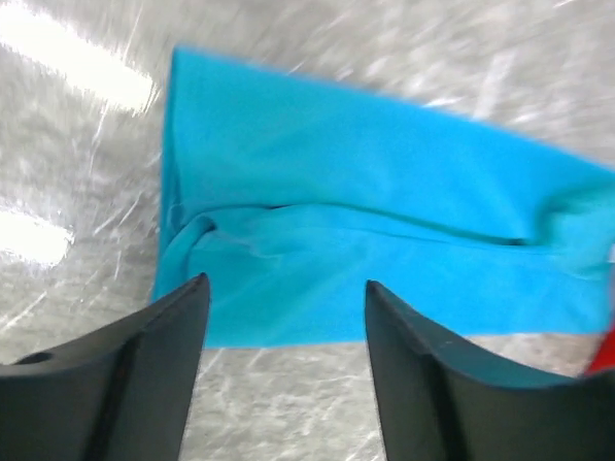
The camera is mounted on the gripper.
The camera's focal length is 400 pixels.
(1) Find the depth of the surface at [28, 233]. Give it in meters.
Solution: 0.244 meters
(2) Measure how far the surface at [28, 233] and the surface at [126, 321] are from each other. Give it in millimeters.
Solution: 194 millimeters
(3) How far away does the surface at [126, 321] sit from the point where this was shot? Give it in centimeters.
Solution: 10.0 centimeters
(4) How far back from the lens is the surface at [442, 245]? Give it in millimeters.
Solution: 383 millimeters
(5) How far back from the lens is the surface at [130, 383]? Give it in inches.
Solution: 3.3 inches
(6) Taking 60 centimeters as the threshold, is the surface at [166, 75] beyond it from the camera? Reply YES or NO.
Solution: NO
